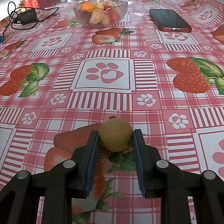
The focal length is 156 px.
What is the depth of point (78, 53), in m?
0.245
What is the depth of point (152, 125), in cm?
13.8
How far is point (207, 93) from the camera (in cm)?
16.0
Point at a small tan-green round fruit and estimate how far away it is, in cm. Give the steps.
Pixel: (115, 135)
Opposite edges: (114, 117), (118, 151)
Span in pixels = √((118 − 114)² + (151 − 117)²) = 34 px
Real span ≈ 2.6 cm
Distance = focal length × real span ÷ span in pixels = 156 × 2.6 ÷ 34 = 11.9 cm
